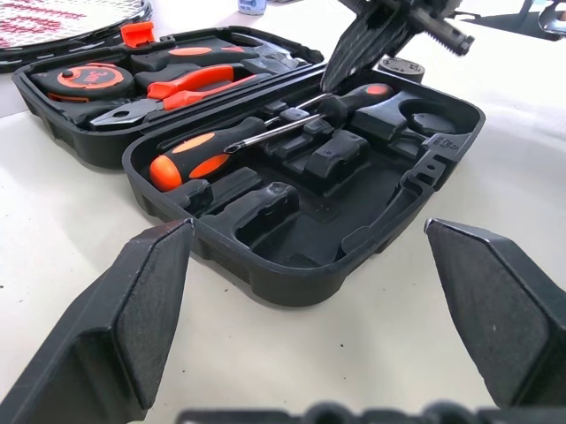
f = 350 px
### Work out how far the point at 355,319 is from the camera's viewpoint. I need it in cm. Number only.
14.9

### Tell me how far into the scene the point at 42,246 sits, measured from the camera. I need it in cm. Number only.
16.8

### the depth at the point at 362,117 in cm? Number only.
25.3

